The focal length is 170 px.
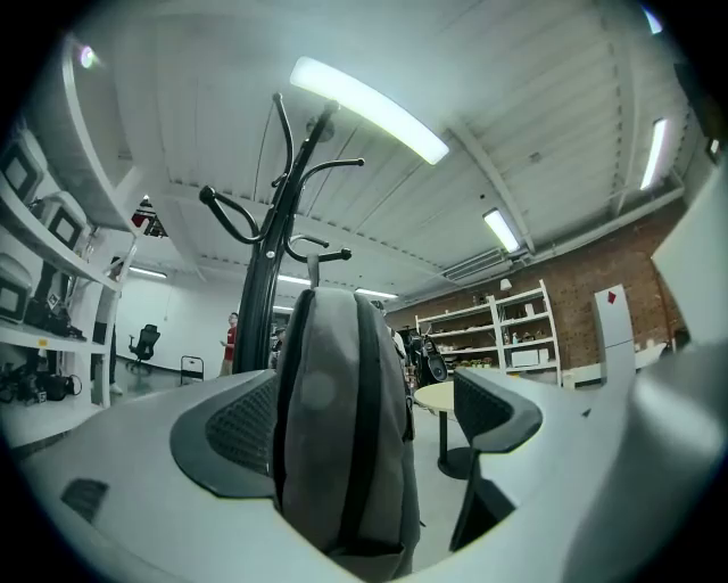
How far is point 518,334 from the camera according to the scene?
7.504 feet

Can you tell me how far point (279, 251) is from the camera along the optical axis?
0.775 ft

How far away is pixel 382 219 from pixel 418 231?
57.3cm

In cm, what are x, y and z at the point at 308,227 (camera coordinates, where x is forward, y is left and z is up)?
(196.2, 70.2, 78.1)

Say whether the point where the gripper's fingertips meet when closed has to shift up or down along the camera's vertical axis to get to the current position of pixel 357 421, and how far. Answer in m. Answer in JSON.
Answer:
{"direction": "down", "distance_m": 0.032}

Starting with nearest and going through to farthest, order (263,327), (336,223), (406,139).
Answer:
(263,327)
(406,139)
(336,223)

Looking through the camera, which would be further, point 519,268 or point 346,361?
point 519,268

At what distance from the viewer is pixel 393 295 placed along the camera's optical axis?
401.5 cm

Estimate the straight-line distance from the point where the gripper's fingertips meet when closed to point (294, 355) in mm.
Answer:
59

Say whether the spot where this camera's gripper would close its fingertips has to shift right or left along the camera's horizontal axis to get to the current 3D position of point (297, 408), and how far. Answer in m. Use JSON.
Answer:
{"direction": "left", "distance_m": 0.054}

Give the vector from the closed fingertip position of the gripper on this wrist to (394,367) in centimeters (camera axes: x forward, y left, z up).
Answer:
(1.1, -1.3, -0.3)

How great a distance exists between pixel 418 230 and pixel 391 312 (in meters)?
3.015

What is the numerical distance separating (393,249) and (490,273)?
2097 millimetres

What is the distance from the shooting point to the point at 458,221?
2027 mm

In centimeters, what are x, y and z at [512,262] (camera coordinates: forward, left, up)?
(245.3, -255.8, 50.2)

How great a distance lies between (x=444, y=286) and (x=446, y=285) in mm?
63

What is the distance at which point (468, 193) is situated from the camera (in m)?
1.576

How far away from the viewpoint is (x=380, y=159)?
51.40 inches

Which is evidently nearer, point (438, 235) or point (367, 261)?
point (438, 235)

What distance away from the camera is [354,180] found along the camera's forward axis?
4.980 ft

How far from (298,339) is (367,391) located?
0.059m

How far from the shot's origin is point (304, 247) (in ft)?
8.469

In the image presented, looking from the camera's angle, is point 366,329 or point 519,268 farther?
point 519,268

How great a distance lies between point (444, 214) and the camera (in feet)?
6.342

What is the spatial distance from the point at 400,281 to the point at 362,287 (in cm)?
90.3

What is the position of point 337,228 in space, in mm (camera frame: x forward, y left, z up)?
(2178, 386, 834)

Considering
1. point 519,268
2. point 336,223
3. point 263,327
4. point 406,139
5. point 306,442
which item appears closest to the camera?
point 306,442
